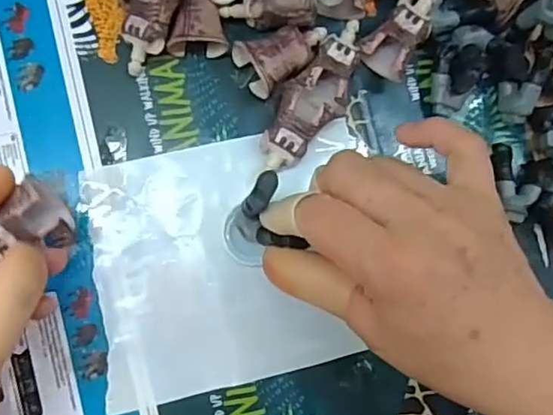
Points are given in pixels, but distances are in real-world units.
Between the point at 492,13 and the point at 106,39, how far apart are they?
0.205 metres

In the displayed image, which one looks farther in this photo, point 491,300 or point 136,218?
point 136,218

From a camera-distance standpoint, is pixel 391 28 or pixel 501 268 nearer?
pixel 501 268

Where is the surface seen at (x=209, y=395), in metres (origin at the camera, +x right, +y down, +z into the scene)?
(-0.035, 0.095, 0.290)

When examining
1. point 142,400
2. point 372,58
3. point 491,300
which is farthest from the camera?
point 372,58

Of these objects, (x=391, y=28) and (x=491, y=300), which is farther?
(x=391, y=28)

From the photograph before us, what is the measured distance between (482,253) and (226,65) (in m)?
0.161

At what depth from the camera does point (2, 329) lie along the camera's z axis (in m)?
0.220

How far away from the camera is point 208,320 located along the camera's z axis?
29.0 centimetres

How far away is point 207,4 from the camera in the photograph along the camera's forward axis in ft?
0.956

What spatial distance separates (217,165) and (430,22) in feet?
0.444

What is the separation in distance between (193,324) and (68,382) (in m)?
0.067

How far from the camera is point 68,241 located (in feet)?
0.929

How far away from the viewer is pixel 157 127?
0.296 meters

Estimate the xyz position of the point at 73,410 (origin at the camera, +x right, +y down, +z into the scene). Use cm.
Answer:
(-10.0, 10.0, 27.6)

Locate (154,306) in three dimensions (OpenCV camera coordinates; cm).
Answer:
(-6.2, 5.0, 28.7)

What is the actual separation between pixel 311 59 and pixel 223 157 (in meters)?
0.067

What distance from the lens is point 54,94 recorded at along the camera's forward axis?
0.943 ft

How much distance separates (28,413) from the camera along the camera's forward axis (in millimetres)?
271

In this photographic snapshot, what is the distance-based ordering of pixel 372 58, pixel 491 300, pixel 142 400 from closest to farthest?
pixel 491 300, pixel 142 400, pixel 372 58

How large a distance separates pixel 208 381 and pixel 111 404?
49 mm

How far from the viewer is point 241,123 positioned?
304mm

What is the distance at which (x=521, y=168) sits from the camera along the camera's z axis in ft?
1.084
